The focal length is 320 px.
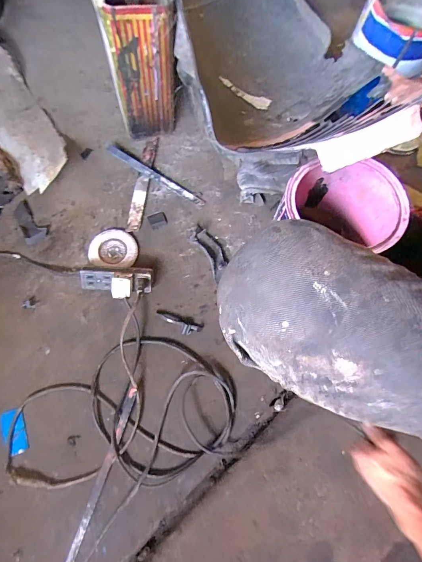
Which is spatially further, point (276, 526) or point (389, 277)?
point (276, 526)

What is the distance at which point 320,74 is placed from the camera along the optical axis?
65.3cm

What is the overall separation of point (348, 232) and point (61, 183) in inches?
21.69

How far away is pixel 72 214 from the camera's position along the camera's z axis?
0.626 m

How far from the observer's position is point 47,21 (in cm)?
74.8

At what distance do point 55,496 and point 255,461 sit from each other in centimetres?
32.8

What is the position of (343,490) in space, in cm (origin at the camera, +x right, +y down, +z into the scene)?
(21.6, 34.7, 50.9)

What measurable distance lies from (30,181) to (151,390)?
47.5 centimetres

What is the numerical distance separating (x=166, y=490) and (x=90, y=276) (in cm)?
38.2

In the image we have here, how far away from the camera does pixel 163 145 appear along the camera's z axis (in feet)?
2.290

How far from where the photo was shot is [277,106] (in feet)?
2.280

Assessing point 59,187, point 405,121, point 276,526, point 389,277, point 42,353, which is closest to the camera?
point 389,277

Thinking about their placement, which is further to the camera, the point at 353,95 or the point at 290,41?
the point at 290,41

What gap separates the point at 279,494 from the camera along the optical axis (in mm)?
496

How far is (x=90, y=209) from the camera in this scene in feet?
2.075

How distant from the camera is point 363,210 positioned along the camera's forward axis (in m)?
0.534

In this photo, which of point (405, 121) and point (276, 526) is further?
point (276, 526)

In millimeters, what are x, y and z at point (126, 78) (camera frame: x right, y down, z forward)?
(-149, -346, 566)

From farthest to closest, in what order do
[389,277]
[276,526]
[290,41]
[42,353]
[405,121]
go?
[290,41], [42,353], [276,526], [405,121], [389,277]

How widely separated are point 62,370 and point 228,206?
1.473 ft

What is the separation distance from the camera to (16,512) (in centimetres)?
45.6

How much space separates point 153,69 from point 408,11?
20.35 inches

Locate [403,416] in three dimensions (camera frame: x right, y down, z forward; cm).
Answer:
(15.5, 11.1, 25.8)
